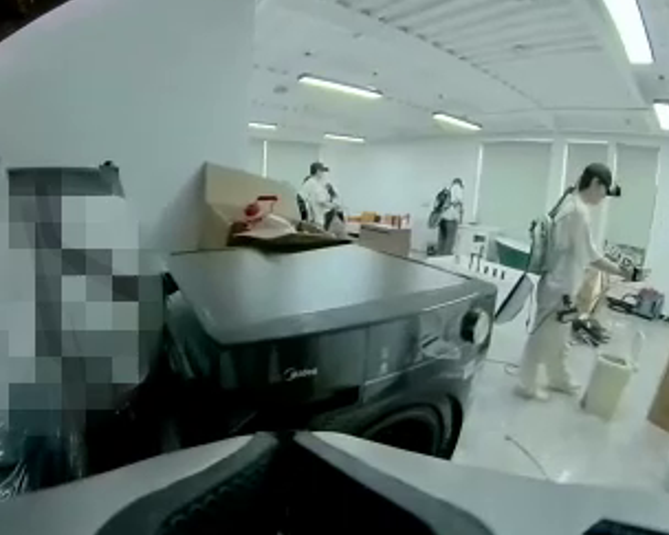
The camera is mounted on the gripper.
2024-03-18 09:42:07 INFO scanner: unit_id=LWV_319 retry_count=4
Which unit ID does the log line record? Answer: The log line records the unit ID LWV_319.
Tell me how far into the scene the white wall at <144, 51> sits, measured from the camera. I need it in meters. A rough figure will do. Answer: 1.2
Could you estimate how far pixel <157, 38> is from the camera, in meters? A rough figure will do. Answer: 1.3
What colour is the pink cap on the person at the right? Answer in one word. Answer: Black
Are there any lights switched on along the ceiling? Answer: Yes, several are lit.
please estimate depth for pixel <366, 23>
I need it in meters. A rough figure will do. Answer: 2.6
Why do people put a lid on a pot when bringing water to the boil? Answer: It traps heat, so it boils faster.
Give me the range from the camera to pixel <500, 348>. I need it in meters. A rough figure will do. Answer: 2.8
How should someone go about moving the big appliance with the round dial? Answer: Keep it upright, with two people.
